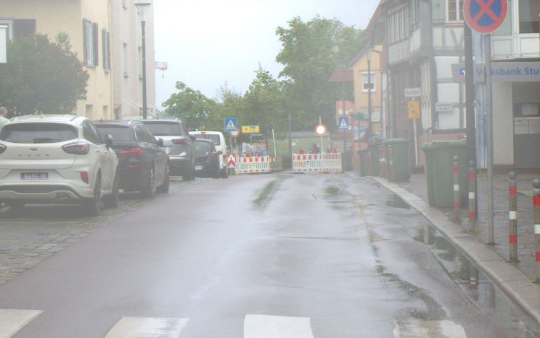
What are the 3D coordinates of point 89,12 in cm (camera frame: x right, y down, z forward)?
(-604, -520, 5576)

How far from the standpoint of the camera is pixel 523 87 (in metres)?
45.7

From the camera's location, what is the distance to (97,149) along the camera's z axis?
80.8ft

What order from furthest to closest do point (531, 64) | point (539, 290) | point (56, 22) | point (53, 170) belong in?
point (56, 22) → point (531, 64) → point (53, 170) → point (539, 290)

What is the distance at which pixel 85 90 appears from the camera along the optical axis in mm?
47445

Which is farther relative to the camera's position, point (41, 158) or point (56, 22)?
point (56, 22)

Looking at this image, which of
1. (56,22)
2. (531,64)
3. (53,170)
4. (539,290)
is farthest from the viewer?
(56,22)

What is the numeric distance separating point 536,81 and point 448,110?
1290 cm

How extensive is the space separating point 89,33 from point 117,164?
30.4 meters

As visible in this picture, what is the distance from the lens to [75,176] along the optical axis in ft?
80.3

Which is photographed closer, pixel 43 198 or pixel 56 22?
pixel 43 198

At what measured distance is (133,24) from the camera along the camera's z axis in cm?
6699

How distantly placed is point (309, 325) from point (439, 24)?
46.8m

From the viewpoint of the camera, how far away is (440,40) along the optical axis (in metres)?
58.4

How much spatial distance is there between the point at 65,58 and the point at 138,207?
2069 cm

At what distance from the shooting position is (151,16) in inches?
2784

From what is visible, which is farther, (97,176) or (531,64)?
(531,64)

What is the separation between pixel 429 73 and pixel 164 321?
187ft

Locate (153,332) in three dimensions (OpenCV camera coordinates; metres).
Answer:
(-0.84, 1.17, 12.05)

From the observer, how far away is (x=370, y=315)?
12.8 metres

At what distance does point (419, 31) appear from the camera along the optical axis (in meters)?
70.6

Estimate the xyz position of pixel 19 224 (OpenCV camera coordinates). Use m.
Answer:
(-3.54, 0.78, 23.54)

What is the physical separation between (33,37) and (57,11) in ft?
26.1
